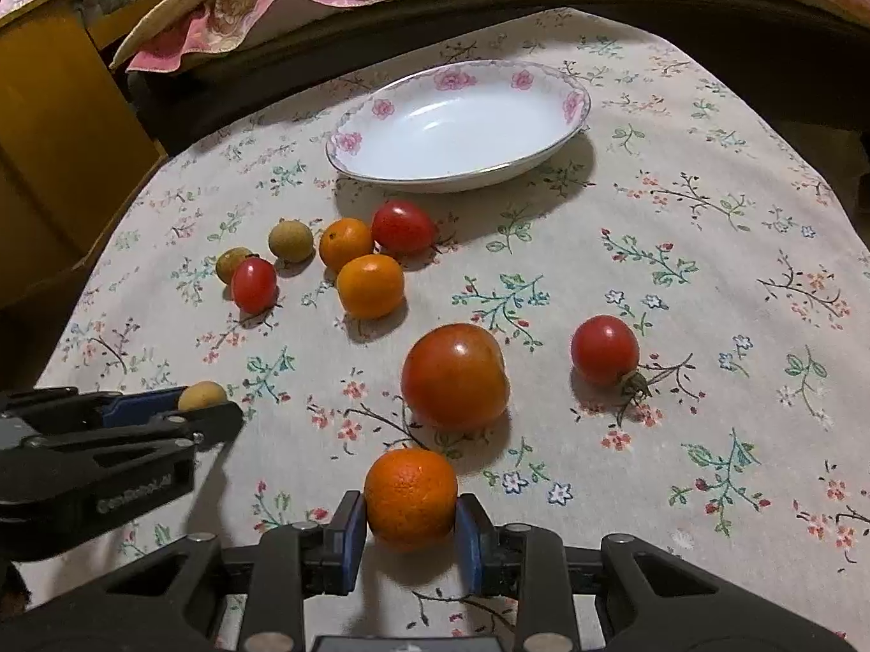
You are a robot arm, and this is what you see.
Camera distance of the cherry tomato near 604,349, in inches?
6.8 inches.
between the orange mandarin and the large tomato near 455,375 which is further from camera
The large tomato.
Judging by the image, how wide do you think the large tomato near 455,375 is, in inches?
1.6 inches.
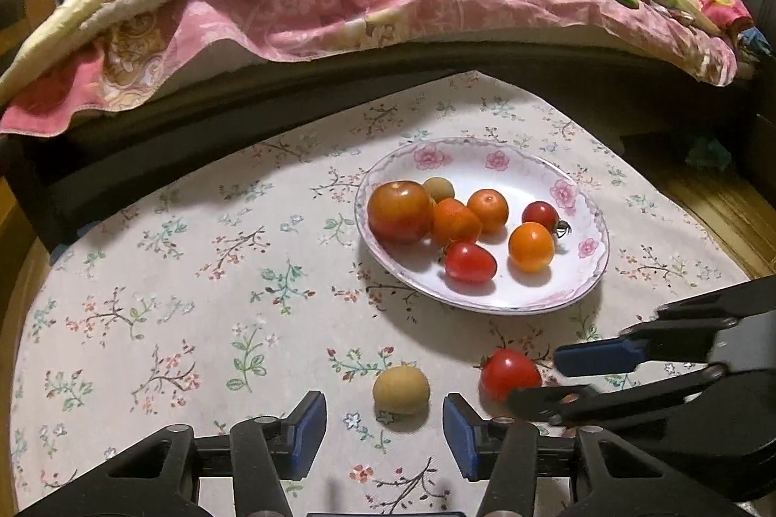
Camera distance of the tan round fruit, in inches?
8.1 inches.
between the big red-orange tomato and the pink floral quilt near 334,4 which is further from camera
The pink floral quilt.
Judging by the image, how wide do you think the big red-orange tomato is, in inches?
1.7 inches.
